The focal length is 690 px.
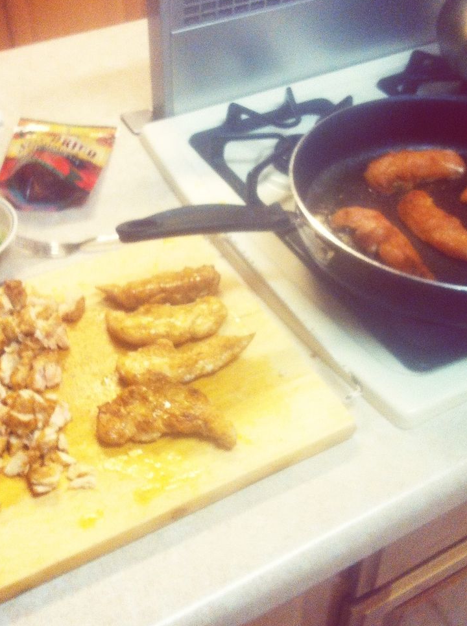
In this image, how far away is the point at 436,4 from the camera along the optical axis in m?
1.08

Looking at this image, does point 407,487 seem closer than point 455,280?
Yes

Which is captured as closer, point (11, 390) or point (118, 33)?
point (11, 390)

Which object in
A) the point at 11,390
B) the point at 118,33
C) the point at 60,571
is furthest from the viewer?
the point at 118,33

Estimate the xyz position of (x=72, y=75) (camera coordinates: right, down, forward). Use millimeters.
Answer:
(-245, -361, 1030)

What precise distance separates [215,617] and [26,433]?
205mm

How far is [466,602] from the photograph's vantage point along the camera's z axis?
92 centimetres

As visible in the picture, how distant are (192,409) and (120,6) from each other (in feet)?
6.78

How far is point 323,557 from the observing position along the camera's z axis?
54 cm

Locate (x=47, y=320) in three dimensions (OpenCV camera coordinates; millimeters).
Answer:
(-174, 7, 639)

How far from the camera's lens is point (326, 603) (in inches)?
27.3

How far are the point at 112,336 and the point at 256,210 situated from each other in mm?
183

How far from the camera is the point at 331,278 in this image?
659 millimetres

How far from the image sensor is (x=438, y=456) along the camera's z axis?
0.60 metres

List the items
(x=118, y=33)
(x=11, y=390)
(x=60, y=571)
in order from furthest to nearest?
1. (x=118, y=33)
2. (x=11, y=390)
3. (x=60, y=571)

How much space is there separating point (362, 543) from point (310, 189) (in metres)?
0.40

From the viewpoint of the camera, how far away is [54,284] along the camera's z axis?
2.27ft

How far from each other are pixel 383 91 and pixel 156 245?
47 cm

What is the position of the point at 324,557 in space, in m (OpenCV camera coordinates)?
(0.07, 0.19, 0.54)

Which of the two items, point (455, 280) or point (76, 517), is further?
point (455, 280)

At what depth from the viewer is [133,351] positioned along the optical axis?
631 mm

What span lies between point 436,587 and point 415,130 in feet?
1.81

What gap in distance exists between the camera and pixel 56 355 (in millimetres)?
624
